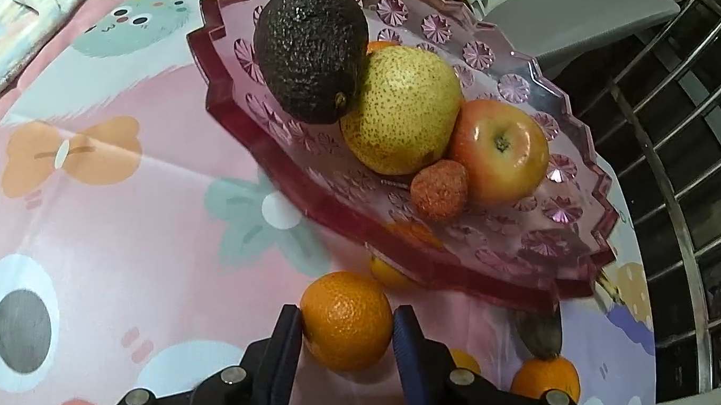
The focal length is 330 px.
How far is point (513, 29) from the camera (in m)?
0.527
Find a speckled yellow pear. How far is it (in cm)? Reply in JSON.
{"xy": [403, 110], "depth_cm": 14.1}
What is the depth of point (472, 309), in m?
0.175
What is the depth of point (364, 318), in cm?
11.3
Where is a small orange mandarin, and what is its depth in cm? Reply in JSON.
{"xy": [346, 329], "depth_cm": 11.1}
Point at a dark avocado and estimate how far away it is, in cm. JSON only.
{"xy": [310, 52], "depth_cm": 12.0}
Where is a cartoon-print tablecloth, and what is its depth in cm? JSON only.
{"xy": [96, 212], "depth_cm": 13.0}
